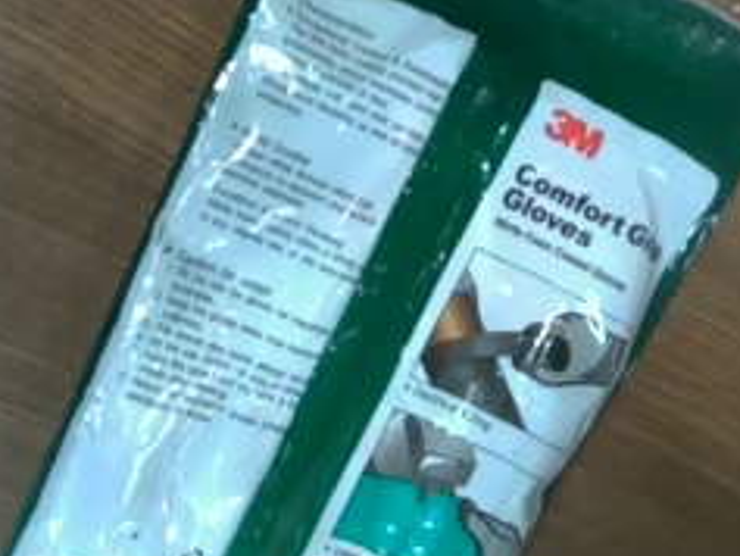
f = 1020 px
Estimate how far from the lens the surface at [616, 342] is.
Approx. 11 in

What's the depth of the surface at [238, 248] in this frame?
Approx. 10 in

Can you tell how far the surface at [20, 148] is from the camera?
Approx. 10 in

